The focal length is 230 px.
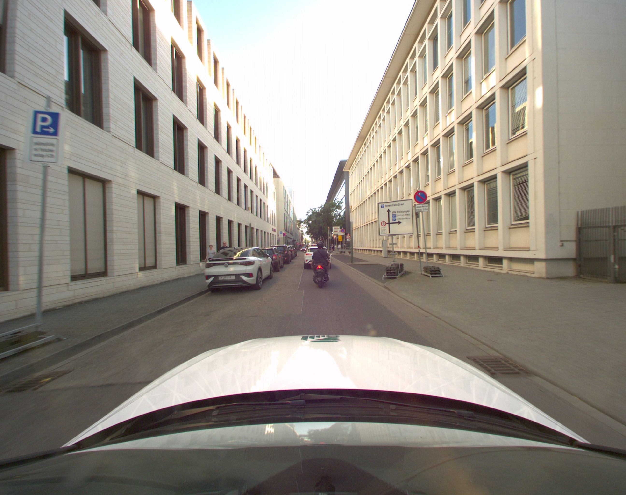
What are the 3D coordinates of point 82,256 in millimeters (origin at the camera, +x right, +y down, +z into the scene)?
(-6733, 281, 6722)

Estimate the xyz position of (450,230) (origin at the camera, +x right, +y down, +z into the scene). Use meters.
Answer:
(7.33, -0.85, 12.91)

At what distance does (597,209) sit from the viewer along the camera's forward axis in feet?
24.6

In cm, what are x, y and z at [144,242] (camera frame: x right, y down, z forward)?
(-683, -13, 925)

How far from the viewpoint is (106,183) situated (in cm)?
749

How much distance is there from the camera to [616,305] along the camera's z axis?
4.71 m

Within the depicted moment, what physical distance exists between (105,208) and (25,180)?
2.27 meters

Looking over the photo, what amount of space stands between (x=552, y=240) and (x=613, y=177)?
9.38 ft

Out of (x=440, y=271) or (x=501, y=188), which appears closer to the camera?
(x=501, y=188)

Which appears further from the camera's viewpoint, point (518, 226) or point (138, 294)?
point (518, 226)

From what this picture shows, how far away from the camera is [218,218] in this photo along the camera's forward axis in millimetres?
17031

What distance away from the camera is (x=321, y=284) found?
873cm

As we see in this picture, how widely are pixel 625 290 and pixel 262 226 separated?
96.8ft

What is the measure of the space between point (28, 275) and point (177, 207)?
6.87m

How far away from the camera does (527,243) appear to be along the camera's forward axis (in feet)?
27.2

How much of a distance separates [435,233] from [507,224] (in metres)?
5.19

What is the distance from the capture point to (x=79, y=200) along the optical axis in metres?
6.73

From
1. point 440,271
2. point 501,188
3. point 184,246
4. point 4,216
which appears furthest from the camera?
point 184,246

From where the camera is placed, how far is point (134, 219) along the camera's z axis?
27.7ft

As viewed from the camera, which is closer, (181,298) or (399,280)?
(181,298)

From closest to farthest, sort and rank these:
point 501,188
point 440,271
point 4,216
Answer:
point 4,216 < point 501,188 < point 440,271

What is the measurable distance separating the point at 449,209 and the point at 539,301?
8481 millimetres

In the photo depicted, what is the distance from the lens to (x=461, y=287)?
7407 mm
